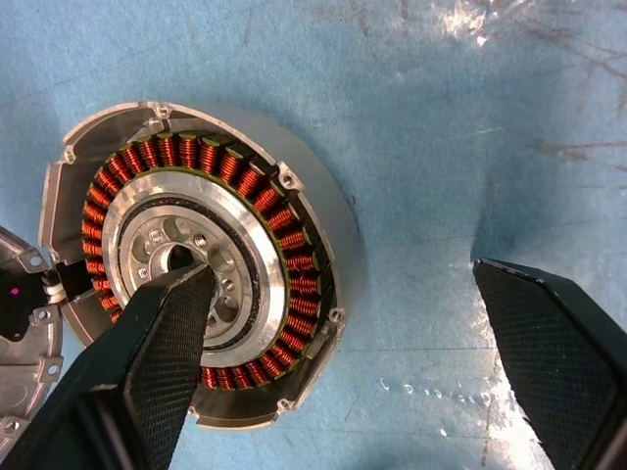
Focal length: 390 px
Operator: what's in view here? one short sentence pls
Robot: An opened electric motor with copper coils, part of a metal casing at the left edge, and two black gripper fingers on a scuffed blue surface.
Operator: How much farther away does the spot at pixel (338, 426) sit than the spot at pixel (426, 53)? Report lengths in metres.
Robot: 0.052
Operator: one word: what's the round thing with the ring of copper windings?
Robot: Motor
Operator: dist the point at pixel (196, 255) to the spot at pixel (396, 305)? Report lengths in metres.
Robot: 0.063
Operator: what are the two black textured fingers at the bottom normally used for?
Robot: gripping and holding objects
